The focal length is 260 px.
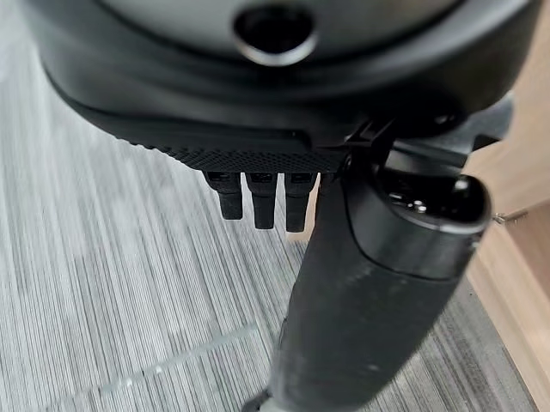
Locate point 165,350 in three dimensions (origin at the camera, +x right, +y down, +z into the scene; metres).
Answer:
(-0.239, 0.265, 0.518)

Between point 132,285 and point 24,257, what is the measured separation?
231 millimetres

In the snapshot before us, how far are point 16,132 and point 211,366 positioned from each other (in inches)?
28.29

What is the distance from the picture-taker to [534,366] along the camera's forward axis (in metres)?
0.507

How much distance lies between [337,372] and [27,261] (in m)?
0.716

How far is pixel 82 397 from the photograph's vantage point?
0.477m

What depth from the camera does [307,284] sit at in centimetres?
8.0

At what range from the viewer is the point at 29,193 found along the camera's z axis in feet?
1.911

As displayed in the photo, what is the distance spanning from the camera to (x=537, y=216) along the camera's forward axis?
0.606 meters

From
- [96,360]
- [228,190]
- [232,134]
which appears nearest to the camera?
[232,134]

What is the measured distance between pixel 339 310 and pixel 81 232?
677mm

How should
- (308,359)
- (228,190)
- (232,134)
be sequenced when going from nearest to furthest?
1. (232,134)
2. (308,359)
3. (228,190)

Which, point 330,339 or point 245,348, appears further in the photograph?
point 245,348

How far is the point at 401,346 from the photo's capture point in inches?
2.85

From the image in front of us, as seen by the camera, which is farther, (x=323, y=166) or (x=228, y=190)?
(x=228, y=190)

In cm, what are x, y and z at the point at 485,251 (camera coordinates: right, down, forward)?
(43.2, 7.7, 56.9)

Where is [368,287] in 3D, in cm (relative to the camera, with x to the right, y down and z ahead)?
(2.0, 1.8, 6.4)

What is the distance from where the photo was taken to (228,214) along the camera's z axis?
0.158m

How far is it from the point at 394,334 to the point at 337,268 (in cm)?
2.3

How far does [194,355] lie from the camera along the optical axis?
0.520 metres

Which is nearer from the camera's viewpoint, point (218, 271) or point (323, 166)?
point (323, 166)

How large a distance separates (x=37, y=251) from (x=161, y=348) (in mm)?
334

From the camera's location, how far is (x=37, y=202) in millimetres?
578
